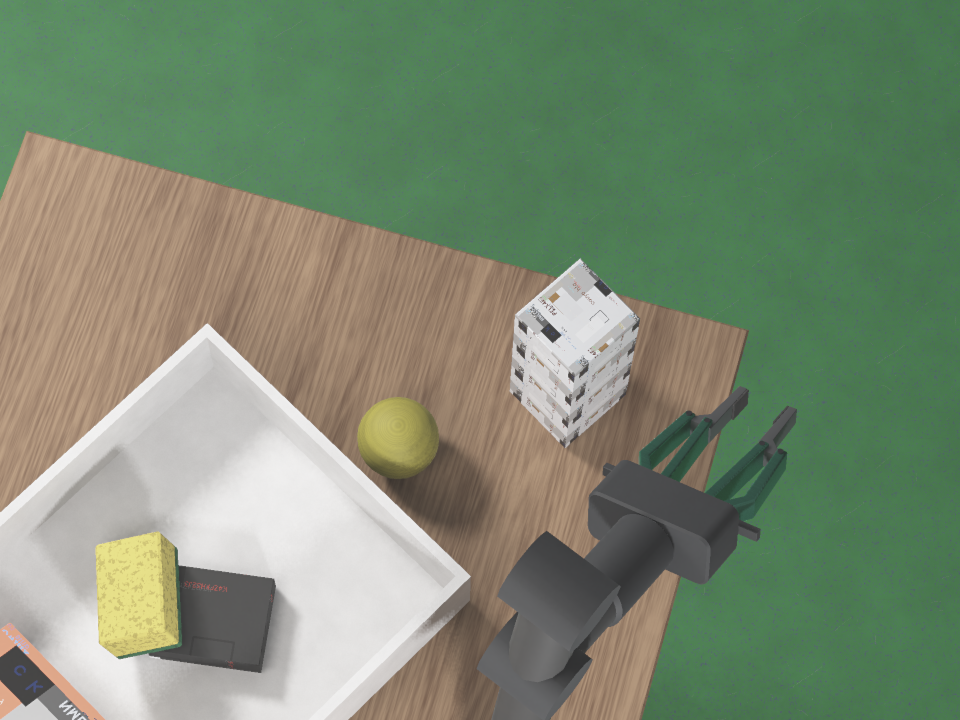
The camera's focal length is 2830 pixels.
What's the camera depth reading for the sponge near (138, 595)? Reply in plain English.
Estimated at 2.22 m.

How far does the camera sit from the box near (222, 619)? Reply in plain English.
Looks like 2.26 m.

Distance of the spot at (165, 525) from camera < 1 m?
no

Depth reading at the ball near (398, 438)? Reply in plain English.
Around 2.27 m.

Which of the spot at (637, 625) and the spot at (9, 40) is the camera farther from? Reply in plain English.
The spot at (9, 40) is more distant.

